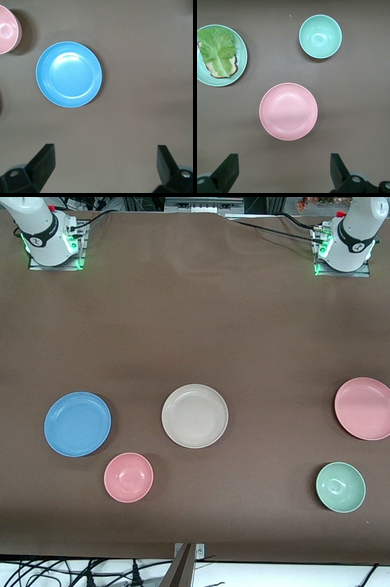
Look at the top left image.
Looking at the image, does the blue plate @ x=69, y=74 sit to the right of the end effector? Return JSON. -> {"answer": false}
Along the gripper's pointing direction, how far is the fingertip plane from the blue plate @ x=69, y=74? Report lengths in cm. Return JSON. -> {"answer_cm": 38.2}
